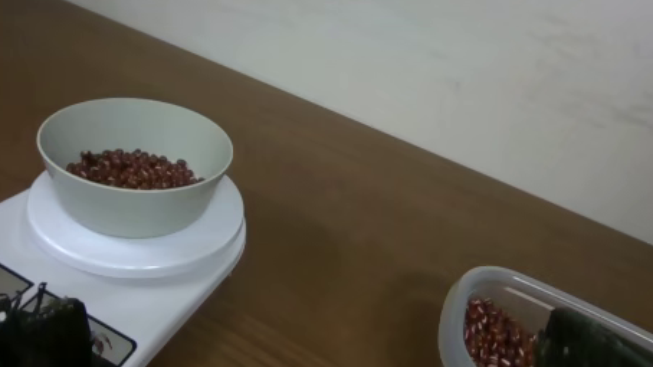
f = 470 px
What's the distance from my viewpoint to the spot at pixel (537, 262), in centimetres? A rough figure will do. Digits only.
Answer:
47
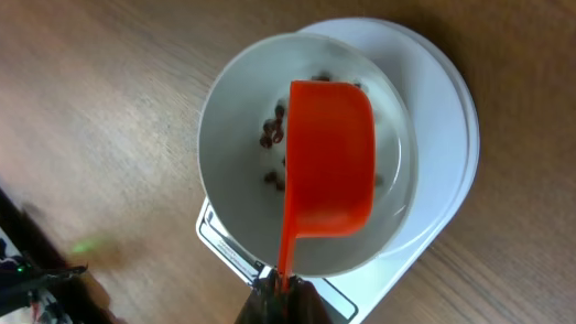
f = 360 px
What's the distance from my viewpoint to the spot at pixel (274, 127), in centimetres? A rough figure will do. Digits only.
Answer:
22
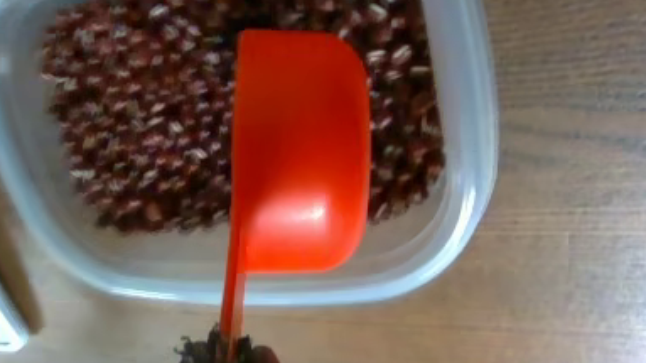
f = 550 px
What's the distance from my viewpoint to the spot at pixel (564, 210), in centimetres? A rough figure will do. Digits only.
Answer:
21
